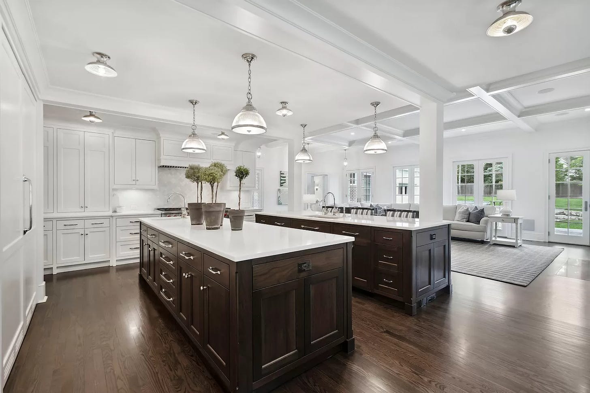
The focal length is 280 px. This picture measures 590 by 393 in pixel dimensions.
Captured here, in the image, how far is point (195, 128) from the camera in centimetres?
477

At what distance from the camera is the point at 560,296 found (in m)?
3.34

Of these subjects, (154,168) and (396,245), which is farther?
(154,168)

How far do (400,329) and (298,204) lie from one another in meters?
3.69

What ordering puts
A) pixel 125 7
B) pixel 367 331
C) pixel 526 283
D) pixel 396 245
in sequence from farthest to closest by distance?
pixel 526 283 > pixel 396 245 > pixel 367 331 > pixel 125 7

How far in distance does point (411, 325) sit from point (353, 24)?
107 inches

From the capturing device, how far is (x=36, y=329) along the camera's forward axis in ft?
8.50

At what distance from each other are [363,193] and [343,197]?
74 centimetres

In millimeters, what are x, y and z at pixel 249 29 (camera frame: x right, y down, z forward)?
(-340, -1258, 2135)

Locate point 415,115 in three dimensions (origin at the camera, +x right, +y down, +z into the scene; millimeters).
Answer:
(2454, -1664, 5789)

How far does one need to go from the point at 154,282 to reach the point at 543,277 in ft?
17.3

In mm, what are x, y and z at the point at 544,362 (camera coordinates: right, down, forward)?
(1795, 1198, 2039)

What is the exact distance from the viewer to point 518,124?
232 inches

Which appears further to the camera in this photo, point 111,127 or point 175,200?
point 175,200

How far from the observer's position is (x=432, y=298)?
3.32m

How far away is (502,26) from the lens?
2.22 meters

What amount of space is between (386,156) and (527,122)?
13.1 ft

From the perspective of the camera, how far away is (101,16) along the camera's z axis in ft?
7.13

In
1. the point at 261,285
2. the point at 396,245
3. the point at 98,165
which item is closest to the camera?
the point at 261,285

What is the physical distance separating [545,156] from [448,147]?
2.20m

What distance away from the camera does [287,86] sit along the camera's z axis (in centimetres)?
360

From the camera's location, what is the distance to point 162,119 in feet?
14.6

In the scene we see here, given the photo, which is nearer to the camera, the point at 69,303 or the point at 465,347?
the point at 465,347
